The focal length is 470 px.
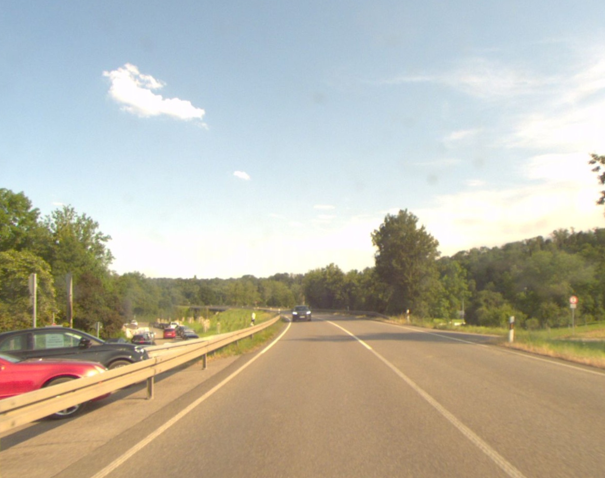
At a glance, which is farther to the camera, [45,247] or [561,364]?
[45,247]

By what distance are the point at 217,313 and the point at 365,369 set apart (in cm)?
6908

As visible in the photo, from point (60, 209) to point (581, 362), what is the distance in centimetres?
7868

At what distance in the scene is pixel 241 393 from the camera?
29.6 ft

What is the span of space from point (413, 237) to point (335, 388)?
118 feet

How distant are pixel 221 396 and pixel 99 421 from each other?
2.20 metres

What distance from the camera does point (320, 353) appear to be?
15798mm

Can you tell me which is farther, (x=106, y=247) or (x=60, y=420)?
(x=106, y=247)

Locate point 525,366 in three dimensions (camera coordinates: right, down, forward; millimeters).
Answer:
(5547, 3167, 11037)

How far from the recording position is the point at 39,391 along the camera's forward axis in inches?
276

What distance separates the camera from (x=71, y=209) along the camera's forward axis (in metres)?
77.6

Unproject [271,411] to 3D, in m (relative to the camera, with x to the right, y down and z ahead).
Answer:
(-0.48, 2.80, 7.31)

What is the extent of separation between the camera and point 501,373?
999 cm

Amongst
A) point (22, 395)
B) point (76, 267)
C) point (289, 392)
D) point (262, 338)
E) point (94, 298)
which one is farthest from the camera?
point (76, 267)

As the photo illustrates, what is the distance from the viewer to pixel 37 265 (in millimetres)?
37986

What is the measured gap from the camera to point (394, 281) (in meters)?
48.7

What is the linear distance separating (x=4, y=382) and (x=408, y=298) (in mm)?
39240

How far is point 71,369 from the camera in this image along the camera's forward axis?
25.8 feet

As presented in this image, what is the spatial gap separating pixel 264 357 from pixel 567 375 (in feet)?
29.7

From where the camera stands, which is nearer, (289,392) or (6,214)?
(289,392)

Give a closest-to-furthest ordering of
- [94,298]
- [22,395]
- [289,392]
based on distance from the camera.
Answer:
[22,395] → [289,392] → [94,298]

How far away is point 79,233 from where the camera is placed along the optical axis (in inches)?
2994

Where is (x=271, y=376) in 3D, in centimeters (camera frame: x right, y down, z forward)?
(-72, 331, 1089)
